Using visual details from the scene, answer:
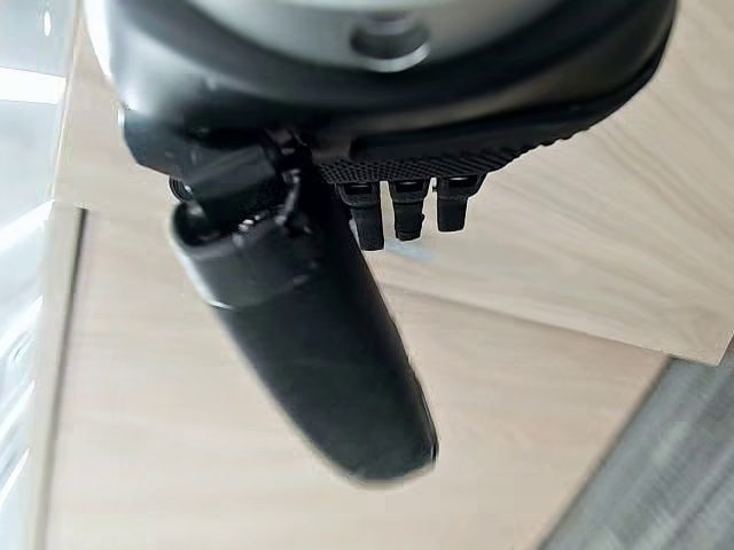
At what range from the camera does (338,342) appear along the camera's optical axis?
67 millimetres

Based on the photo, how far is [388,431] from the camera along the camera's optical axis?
0.264 feet

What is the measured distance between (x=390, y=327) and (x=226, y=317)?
34mm

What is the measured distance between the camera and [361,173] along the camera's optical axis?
70 millimetres

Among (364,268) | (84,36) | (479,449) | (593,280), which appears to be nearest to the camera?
(364,268)

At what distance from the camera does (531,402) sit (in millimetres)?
474

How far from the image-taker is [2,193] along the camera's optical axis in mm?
196

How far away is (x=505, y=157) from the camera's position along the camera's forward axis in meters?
0.07

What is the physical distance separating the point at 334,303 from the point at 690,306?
0.59 metres

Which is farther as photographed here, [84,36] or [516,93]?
[84,36]

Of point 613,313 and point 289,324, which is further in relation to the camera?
point 613,313

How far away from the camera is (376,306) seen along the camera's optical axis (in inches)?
2.88

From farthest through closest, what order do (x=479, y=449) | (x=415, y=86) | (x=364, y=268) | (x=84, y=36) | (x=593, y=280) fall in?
(x=479, y=449)
(x=593, y=280)
(x=84, y=36)
(x=364, y=268)
(x=415, y=86)

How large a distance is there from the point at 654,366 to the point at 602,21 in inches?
25.95

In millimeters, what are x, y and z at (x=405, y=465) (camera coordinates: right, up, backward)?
(10, -45, -87)

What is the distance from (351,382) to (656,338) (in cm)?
56.5

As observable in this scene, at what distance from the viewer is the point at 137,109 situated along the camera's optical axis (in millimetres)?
51

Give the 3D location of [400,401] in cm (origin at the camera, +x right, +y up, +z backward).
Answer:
(0.8, -2.7, -8.0)

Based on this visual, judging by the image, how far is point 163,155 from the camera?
0.06m

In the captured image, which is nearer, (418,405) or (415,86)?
(415,86)

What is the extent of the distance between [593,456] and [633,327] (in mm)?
274

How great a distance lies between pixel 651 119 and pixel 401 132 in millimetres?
386

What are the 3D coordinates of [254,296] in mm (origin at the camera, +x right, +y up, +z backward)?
(-19, -2, -59)
